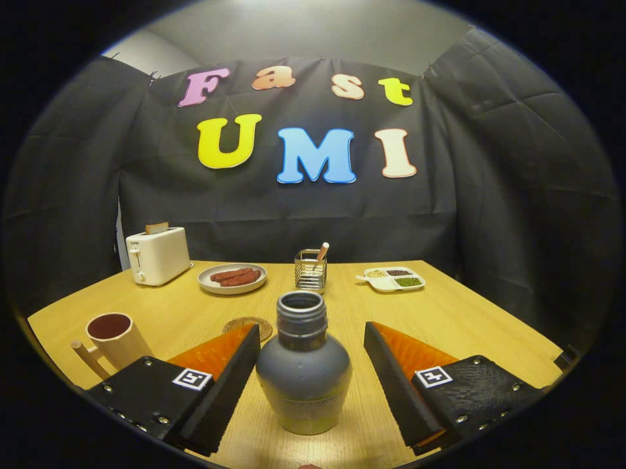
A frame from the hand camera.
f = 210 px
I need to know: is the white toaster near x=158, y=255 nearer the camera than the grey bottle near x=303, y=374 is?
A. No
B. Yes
A

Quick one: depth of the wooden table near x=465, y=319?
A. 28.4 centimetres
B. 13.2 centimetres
A

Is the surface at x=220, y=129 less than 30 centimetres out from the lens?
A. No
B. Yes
A

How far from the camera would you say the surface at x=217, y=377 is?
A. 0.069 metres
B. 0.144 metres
A

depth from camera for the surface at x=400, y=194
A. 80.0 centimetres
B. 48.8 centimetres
A

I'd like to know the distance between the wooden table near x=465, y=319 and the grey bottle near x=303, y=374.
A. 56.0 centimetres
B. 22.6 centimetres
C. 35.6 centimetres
C

